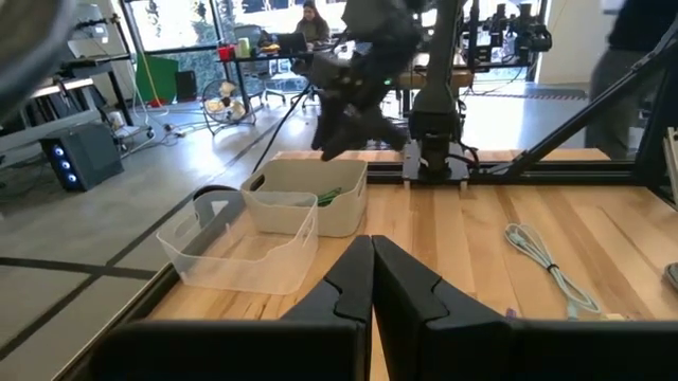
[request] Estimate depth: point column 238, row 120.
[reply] 4087 mm or so.
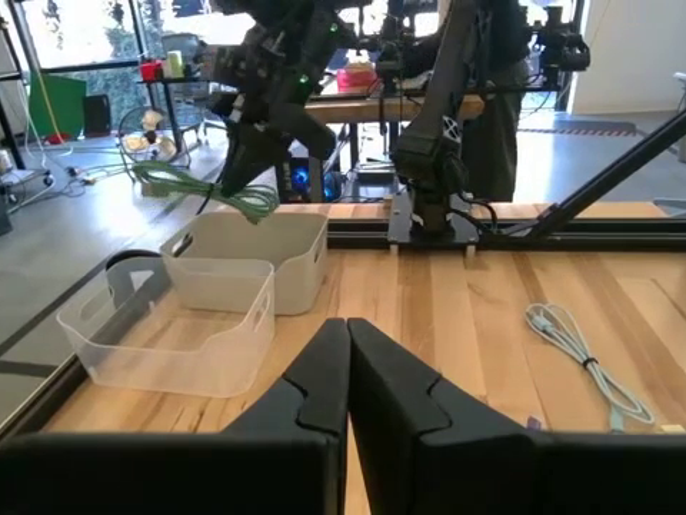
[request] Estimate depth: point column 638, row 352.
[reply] 470 mm or so.
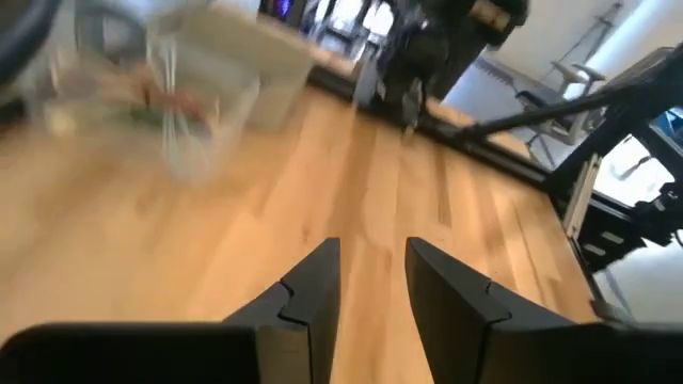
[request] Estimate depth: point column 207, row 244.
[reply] 319 mm or so.
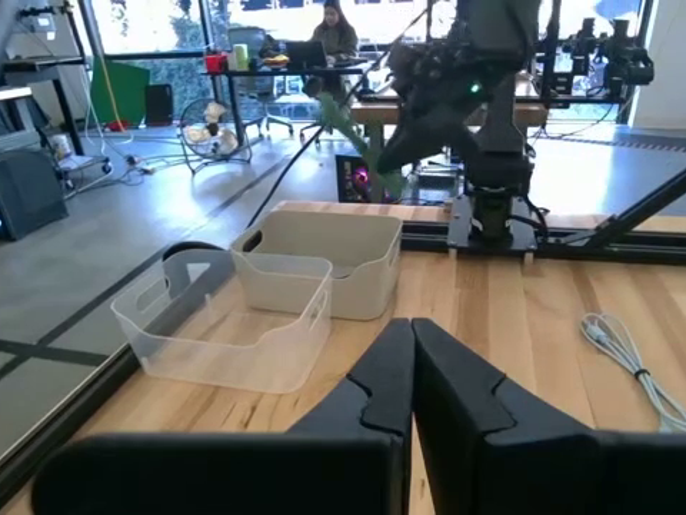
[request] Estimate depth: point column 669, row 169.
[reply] 3207 mm or so.
